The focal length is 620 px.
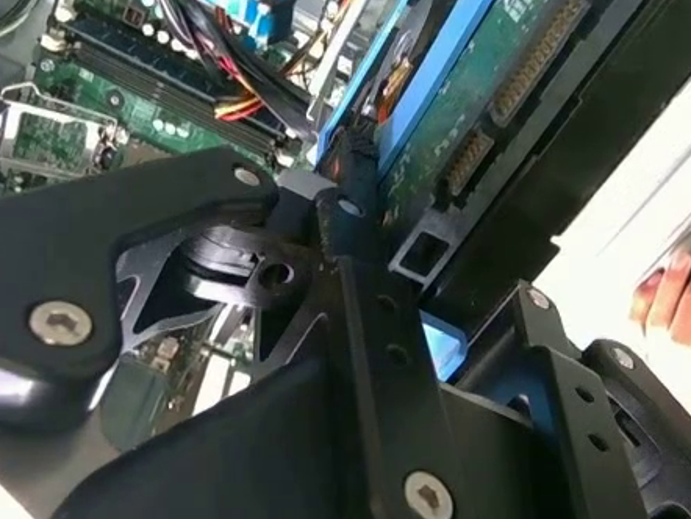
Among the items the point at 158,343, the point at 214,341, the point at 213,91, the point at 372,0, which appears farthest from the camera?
the point at 158,343

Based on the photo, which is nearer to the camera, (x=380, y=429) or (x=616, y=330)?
(x=380, y=429)

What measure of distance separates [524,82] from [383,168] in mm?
47

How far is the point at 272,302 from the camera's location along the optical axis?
0.363 feet

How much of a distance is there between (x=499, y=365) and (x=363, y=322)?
3.7 cm

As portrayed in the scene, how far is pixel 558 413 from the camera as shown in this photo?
8.5 centimetres

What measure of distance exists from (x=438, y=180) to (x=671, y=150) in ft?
1.161

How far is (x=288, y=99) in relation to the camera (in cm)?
31.1

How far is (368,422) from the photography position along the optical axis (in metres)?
0.069

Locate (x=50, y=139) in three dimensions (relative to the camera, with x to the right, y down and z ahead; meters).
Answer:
(-0.192, -0.078, 0.406)

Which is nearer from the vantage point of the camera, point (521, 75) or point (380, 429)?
point (380, 429)

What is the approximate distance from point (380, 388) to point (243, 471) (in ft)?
0.061

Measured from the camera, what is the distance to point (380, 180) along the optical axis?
146 millimetres

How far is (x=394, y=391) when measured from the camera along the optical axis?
2.95 inches

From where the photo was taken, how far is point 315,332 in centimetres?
9.6

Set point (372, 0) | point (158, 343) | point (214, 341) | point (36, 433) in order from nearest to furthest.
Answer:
point (36, 433)
point (372, 0)
point (214, 341)
point (158, 343)

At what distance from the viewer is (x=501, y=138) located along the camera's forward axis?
0.368 ft

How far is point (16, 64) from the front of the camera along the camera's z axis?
1.272 ft

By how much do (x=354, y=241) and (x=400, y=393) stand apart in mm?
43

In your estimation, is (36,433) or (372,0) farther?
(372,0)

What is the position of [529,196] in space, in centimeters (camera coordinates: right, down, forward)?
(3.5, -1.2, 11.5)

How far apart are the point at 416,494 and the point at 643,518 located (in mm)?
31

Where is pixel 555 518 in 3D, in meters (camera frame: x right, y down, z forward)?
(0.025, 0.031, 0.074)
